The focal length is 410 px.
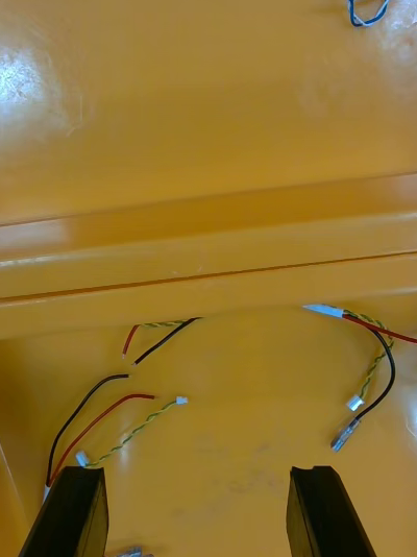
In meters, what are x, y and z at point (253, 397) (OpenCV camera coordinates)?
(0.026, 0.068, 0.236)

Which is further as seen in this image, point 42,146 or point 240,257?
point 42,146

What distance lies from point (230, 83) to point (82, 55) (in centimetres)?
6.8

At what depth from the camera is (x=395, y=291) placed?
14.8cm

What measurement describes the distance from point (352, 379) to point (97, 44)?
0.213m

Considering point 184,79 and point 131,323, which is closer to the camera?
point 131,323

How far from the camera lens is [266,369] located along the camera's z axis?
0.230 metres

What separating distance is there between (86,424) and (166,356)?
6.8cm

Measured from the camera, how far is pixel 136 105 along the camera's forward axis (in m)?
0.189

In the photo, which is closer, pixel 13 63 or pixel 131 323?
pixel 131 323

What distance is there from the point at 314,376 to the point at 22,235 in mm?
168

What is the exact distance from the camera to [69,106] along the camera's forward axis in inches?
7.48

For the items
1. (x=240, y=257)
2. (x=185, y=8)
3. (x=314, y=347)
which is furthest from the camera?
(x=314, y=347)

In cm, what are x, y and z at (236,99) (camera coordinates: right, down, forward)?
(1.3, -8.2, 18.8)

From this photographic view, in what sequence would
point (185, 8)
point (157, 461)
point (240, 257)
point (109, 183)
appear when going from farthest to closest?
point (157, 461) > point (109, 183) > point (185, 8) > point (240, 257)

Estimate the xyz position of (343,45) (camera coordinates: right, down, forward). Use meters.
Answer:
(0.059, -0.102, 0.180)

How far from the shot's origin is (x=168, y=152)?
196mm

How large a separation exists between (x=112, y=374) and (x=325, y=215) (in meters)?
0.150

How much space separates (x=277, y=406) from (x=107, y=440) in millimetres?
104

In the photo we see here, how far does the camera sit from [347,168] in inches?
7.74

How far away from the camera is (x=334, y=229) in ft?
0.469

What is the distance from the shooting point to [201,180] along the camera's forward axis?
19.9 cm

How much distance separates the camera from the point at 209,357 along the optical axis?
0.228m
